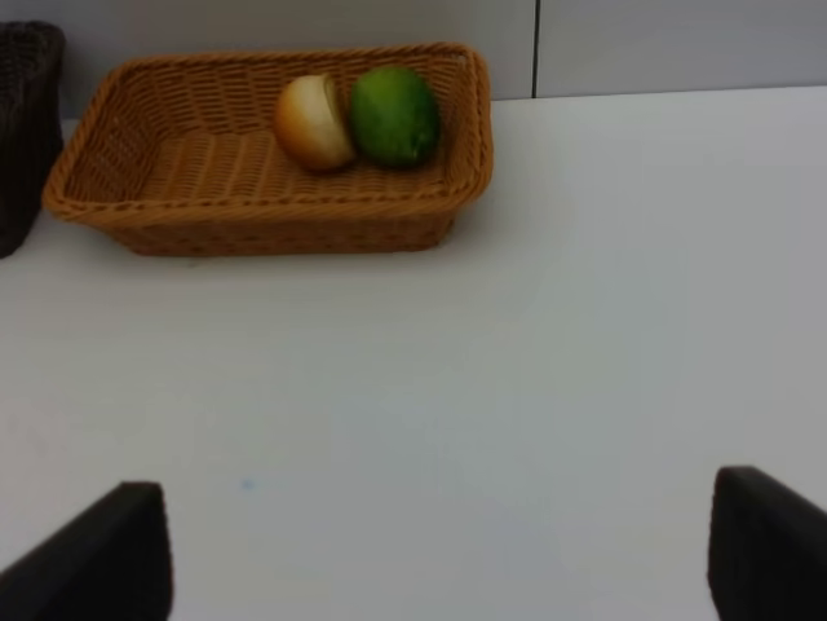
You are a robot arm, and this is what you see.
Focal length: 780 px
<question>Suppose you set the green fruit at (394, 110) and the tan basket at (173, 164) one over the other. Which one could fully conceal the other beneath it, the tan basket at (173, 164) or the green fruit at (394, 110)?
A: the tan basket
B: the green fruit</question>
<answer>A</answer>
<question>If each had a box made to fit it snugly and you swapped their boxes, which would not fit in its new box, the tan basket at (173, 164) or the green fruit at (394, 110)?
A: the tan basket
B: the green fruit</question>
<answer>A</answer>
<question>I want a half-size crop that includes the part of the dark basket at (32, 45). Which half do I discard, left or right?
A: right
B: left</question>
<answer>A</answer>
